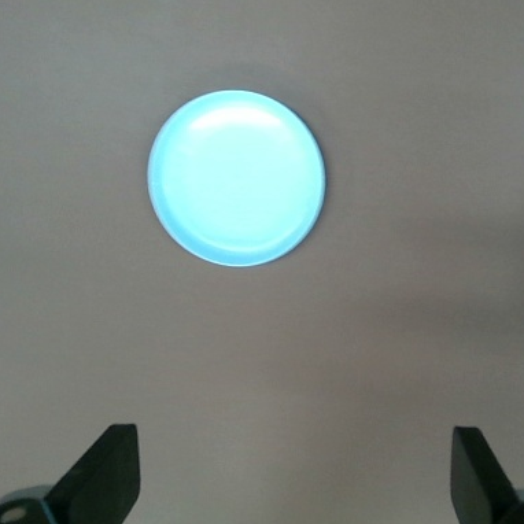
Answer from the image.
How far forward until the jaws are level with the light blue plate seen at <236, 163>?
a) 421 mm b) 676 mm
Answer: a
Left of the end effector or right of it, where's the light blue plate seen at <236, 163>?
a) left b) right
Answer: a
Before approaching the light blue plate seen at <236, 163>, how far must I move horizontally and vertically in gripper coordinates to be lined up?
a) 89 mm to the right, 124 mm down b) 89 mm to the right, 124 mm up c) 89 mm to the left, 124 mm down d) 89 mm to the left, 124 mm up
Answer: d
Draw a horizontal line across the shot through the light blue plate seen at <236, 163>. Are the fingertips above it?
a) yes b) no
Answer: b
